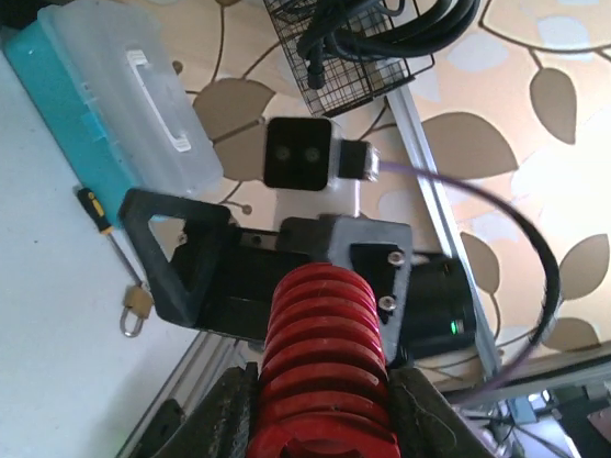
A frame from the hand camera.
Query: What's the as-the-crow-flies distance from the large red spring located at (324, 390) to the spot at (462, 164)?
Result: roughly 59.1 cm
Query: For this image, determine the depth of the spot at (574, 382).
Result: roughly 67.3 cm
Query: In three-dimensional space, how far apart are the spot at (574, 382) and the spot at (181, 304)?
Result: roughly 74.3 cm
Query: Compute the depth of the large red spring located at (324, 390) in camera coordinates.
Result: roughly 7.9 cm
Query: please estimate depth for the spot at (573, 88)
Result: roughly 55.3 cm
